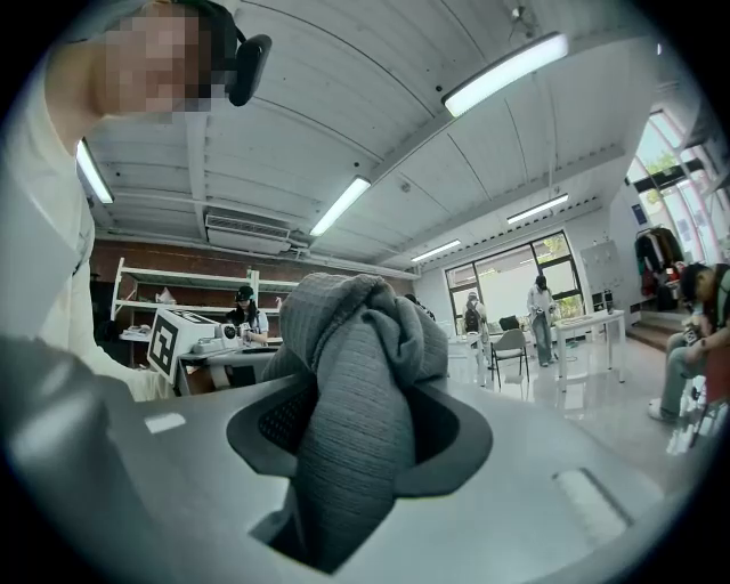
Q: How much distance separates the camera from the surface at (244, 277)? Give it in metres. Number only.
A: 2.77
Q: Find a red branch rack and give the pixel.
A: Not found
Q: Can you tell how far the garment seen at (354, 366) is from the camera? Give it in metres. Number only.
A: 0.07
